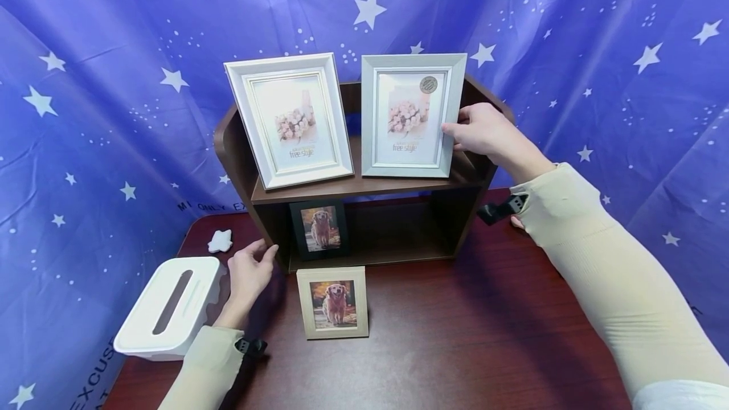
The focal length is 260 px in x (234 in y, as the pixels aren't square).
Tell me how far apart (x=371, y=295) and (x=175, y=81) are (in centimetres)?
61.1

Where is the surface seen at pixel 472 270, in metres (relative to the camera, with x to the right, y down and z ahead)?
(0.250, 0.161, 0.592)

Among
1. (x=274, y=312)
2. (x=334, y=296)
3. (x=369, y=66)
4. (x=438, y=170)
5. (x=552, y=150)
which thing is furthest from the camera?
(x=552, y=150)

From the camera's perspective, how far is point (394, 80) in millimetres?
386

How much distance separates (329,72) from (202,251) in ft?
1.81

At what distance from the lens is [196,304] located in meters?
0.48

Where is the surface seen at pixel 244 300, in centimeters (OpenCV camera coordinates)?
(-18.8, 17.0, 42.9)

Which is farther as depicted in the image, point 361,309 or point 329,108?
point 361,309

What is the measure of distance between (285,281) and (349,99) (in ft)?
1.48

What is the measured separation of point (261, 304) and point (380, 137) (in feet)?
1.46

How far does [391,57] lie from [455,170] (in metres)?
0.22

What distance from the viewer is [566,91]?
59.9cm

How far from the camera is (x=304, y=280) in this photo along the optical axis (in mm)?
461

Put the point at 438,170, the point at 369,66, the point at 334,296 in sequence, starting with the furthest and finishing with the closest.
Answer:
1. the point at 334,296
2. the point at 438,170
3. the point at 369,66

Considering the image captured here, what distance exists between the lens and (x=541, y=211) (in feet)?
0.94

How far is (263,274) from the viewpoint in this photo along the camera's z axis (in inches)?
17.88

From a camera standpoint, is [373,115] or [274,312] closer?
[373,115]

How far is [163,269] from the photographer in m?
0.53

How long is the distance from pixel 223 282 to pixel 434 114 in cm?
52.9

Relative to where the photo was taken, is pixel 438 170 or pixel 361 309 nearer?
pixel 438 170

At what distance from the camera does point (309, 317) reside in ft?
1.58

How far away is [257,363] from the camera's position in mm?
477

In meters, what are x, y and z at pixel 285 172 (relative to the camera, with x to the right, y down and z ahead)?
(-0.122, -0.059, 0.430)
